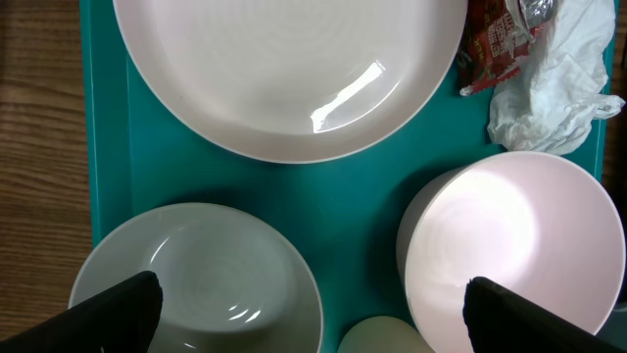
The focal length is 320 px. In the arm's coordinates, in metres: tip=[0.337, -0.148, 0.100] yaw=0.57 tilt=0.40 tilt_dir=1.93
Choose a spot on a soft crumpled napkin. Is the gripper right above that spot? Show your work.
Soft crumpled napkin: at (554, 83)
Where the gripper would land: (297, 221)
Offset right in the picture ~ 0.134 m
Offset up in the picture ~ 0.081 m
Picture right, in the arm's axes = (cos(yaw), sin(yaw)) = (cos(0.57), sin(0.57)) = (0.842, 0.540)
Picture up, in the arm's axes = (-sin(yaw), cos(yaw)) = (-0.540, 0.842)
Move = offset right * picture right + offset up * picture up = 0.134 * (0.842, 0.540) + 0.081 * (-0.540, 0.842) = (0.069, 0.141) m
Goal = tip + move = (0.337, -0.148) + (0.069, 0.141) = (0.406, -0.007) m
Distance to move = sqrt(0.069**2 + 0.141**2) = 0.157 m
Lined up (within 0.02 m)? 0.157 >= 0.02, so no
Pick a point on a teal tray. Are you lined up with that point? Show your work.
Teal tray: at (98, 147)
Where the gripper would land: (297, 221)
Offset right in the picture ~ -0.109 m
Offset up in the picture ~ 0.044 m
Picture right, in the arm's axes = (cos(yaw), sin(yaw)) = (cos(0.57), sin(0.57)) = (0.842, 0.540)
Picture up, in the arm's axes = (-sin(yaw), cos(yaw)) = (-0.540, 0.842)
Move = offset right * picture right + offset up * picture up = -0.109 * (0.842, 0.540) + 0.044 * (-0.540, 0.842) = (-0.116, -0.022) m
Goal = tip + move = (0.337, -0.148) + (-0.116, -0.022) = (0.221, -0.170) m
Distance to move = sqrt((-0.116)**2 + (-0.022)**2) = 0.118 m
Lined up (within 0.02 m)? 0.118 >= 0.02, so no
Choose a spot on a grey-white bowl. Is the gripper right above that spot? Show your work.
Grey-white bowl: at (201, 284)
Where the gripper would land: (297, 221)
Offset right in the picture ~ -0.058 m
Offset up in the picture ~ -0.039 m
Picture right, in the arm's axes = (cos(yaw), sin(yaw)) = (cos(0.57), sin(0.57)) = (0.842, 0.540)
Picture up, in the arm's axes = (-sin(yaw), cos(yaw)) = (-0.540, 0.842)
Move = offset right * picture right + offset up * picture up = -0.058 * (0.842, 0.540) + (-0.039) * (-0.540, 0.842) = (-0.028, -0.064) m
Goal = tip + move = (0.337, -0.148) + (-0.028, -0.064) = (0.309, -0.212) m
Distance to move = sqrt((-0.028)**2 + (-0.064)**2) = 0.070 m
Lined up (within 0.02 m)? 0.070 >= 0.02, so no
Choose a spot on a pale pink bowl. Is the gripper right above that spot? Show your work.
Pale pink bowl: at (505, 244)
Where the gripper would land: (297, 221)
Offset right in the picture ~ 0.136 m
Offset up in the picture ~ -0.016 m
Picture right, in the arm's axes = (cos(yaw), sin(yaw)) = (cos(0.57), sin(0.57)) = (0.842, 0.540)
Picture up, in the arm's axes = (-sin(yaw), cos(yaw)) = (-0.540, 0.842)
Move = offset right * picture right + offset up * picture up = 0.136 * (0.842, 0.540) + (-0.016) * (-0.540, 0.842) = (0.123, 0.060) m
Goal = tip + move = (0.337, -0.148) + (0.123, 0.060) = (0.460, -0.088) m
Distance to move = sqrt(0.123**2 + 0.060**2) = 0.137 m
Lined up (within 0.02 m)? 0.137 >= 0.02, so no
